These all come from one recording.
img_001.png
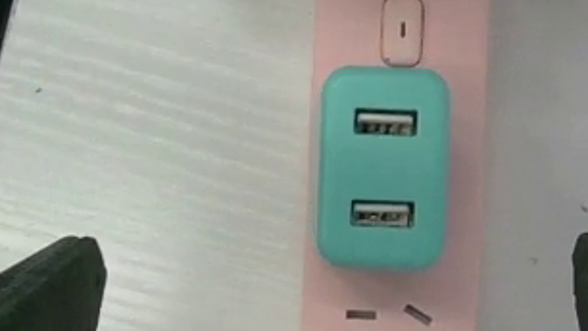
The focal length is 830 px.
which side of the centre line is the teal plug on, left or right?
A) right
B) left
A

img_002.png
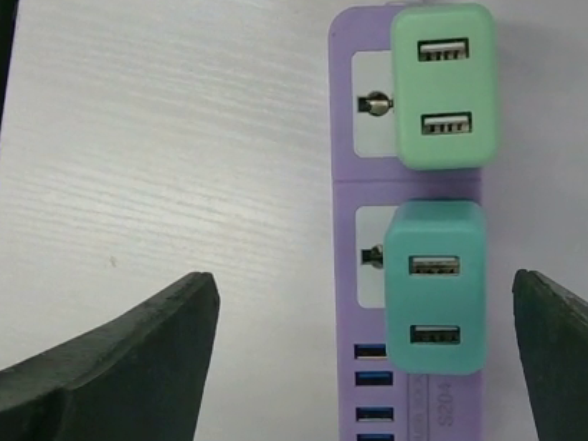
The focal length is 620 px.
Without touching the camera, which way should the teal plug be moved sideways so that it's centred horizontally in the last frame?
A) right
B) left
B

